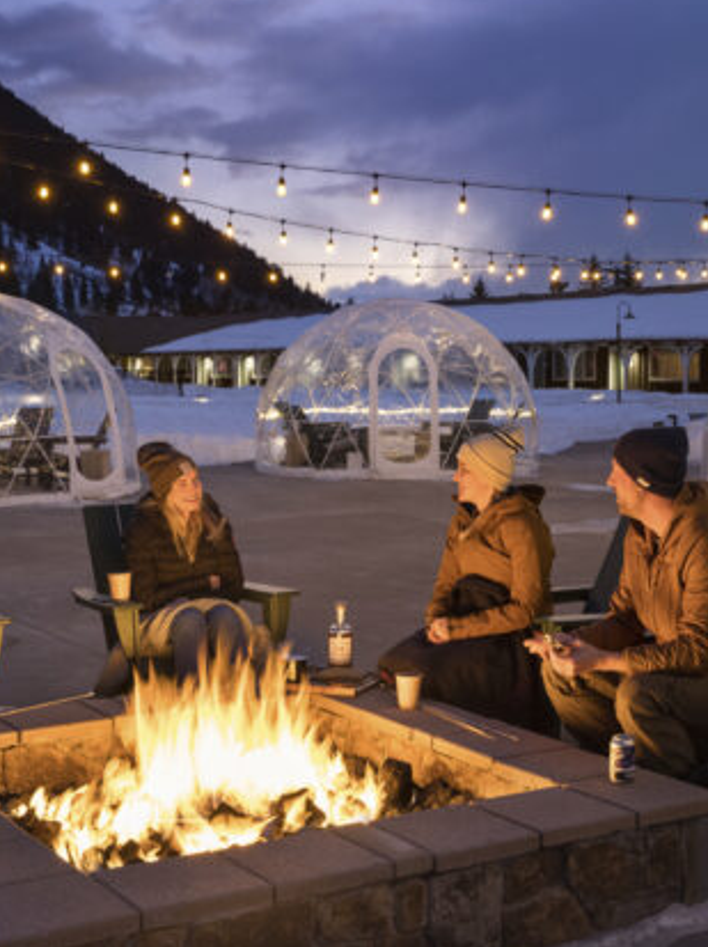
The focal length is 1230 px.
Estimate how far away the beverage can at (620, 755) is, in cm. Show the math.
Edge pixels: (623, 733), (620, 783)
True span ≈ 14.7 cm
Span in pixels = √((623 − 620)² + (783 − 733)²) = 50 px
Depth = focal length × true span / span in pixels = 1230 × 14.7 / 50 = 361.6 cm
